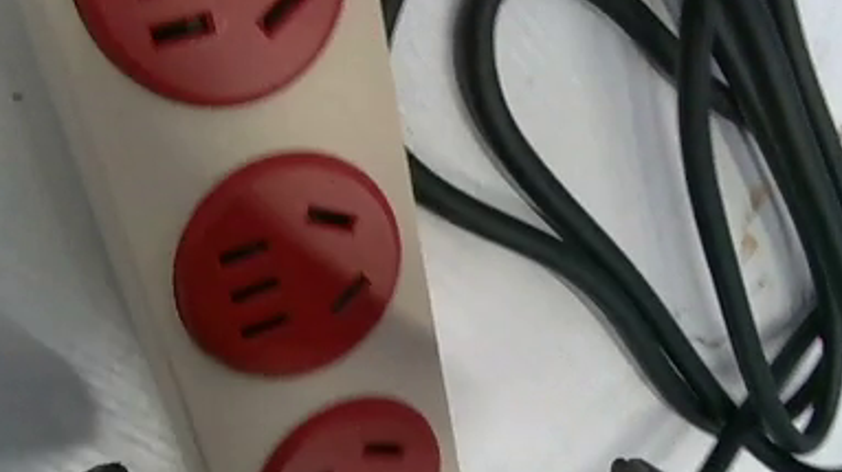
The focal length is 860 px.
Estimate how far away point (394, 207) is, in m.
0.14
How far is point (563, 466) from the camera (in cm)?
22.5
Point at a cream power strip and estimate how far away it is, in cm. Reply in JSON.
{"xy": [278, 233], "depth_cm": 12.4}
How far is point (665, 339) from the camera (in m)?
0.21
